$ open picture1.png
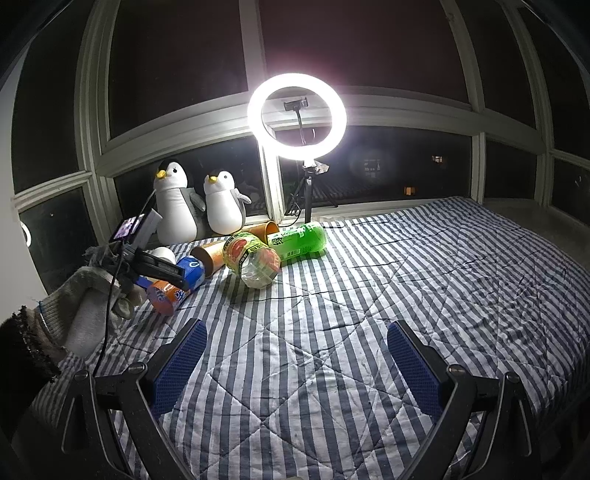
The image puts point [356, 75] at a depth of 57.6 cm.
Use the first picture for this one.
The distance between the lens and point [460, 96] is 58.1 cm.
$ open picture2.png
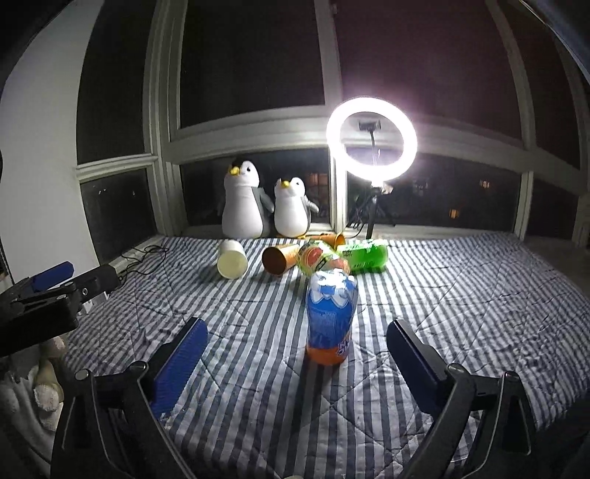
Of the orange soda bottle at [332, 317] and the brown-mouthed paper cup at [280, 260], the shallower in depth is the orange soda bottle.
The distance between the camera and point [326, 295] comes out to 25.3 cm.
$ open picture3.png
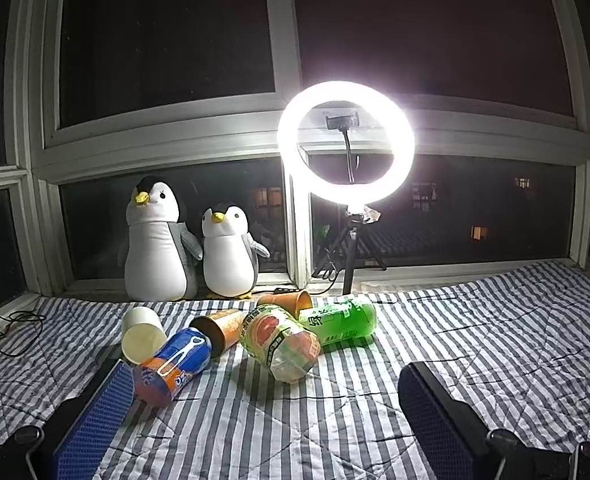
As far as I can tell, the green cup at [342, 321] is 53.3 cm from the camera.
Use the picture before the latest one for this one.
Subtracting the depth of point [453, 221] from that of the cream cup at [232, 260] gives -24.1 cm.
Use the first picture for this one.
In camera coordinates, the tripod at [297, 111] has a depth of 54.6 cm.
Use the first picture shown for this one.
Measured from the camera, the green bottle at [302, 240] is 47.6 cm away.
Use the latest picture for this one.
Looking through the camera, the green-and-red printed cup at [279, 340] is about 43.5 cm away.
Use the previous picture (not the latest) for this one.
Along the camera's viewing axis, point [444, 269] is 49.5 cm out.
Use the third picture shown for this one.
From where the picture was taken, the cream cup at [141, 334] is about 48.4 cm away.
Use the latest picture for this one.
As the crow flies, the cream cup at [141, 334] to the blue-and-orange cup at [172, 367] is 11.3 cm.
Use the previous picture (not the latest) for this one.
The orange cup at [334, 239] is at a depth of 56.3 cm.
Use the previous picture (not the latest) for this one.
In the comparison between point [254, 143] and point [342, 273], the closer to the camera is point [342, 273].
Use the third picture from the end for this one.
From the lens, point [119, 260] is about 21.9 cm away.
